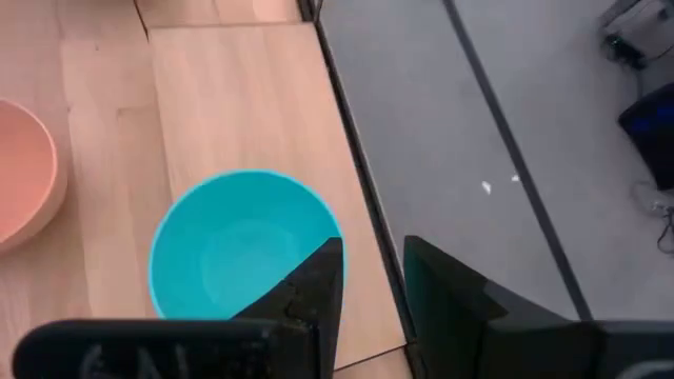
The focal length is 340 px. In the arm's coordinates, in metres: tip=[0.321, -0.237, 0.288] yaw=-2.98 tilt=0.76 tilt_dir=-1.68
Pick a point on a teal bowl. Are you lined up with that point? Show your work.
Teal bowl: at (249, 222)
Where the gripper would land, going straight down: (283, 299)
Error right in the picture ≈ -0.043 m
Error up in the picture ≈ 0.065 m
Picture right, in the arm's axes = (cos(yaw), sin(yaw)) = (cos(-2.98), sin(-2.98)) = (-0.987, -0.161)
Picture up, in the arm's axes = (-sin(yaw), cos(yaw)) = (0.161, -0.987)
Move = error right × picture right + error up × picture up = -0.043 × (-0.987, -0.161) + 0.065 × (0.161, -0.987) = (0.053, -0.057) m
Target = tip + move = (0.321, -0.237) + (0.053, -0.057) = (0.374, -0.294) m
Length of the move = √(0.053² + (-0.057)²) = 0.078 m
Lined up (within 0.02 m)? 0.078 ≥ 0.02, so no
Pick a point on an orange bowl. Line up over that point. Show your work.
Orange bowl: at (34, 179)
Where the gripper would land, going straight down: (283, 299)
Error right in the picture ≈ -0.265 m
Error up in the picture ≈ 0.115 m
Picture right, in the arm's axes = (cos(yaw), sin(yaw)) = (cos(-2.98), sin(-2.98)) = (-0.987, -0.161)
Picture up, in the arm's axes = (-sin(yaw), cos(yaw)) = (0.161, -0.987)
Move = error right × picture right + error up × picture up = -0.265 × (-0.987, -0.161) + 0.115 × (0.161, -0.987) = (0.280, -0.071) m
Target = tip + move = (0.321, -0.237) + (0.280, -0.071) = (0.601, -0.308) m
Length of the move = √(0.280² + (-0.071)²) = 0.289 m
Already lined up (within 0.02 m)? 0.289 ≥ 0.02, so no
